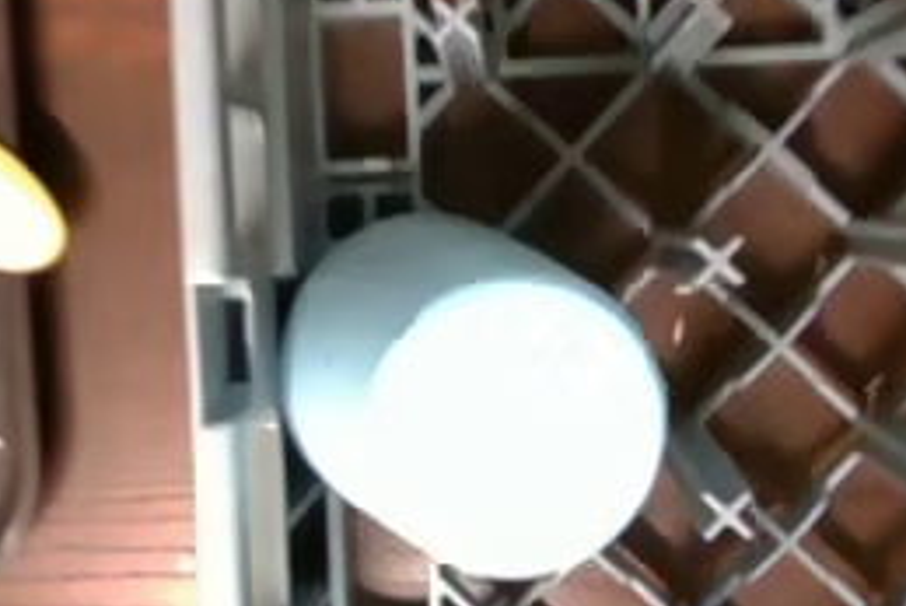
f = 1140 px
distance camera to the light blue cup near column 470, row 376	8.1 in
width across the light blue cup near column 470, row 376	2.3 in
